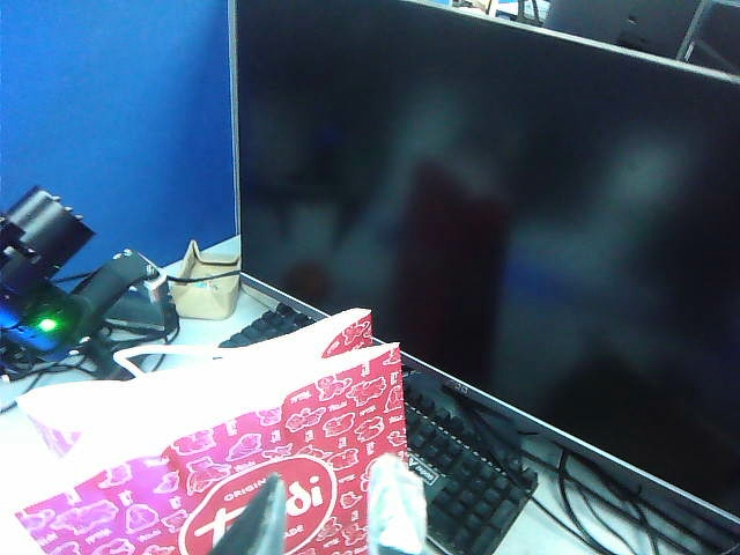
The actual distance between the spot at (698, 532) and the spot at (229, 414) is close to 54.5 centimetres.
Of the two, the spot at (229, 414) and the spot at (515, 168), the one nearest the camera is the spot at (229, 414).
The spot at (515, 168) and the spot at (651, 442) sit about 28.1 centimetres from each other.
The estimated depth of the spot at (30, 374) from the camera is 67.9 centimetres.
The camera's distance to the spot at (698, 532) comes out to 57.9 centimetres.
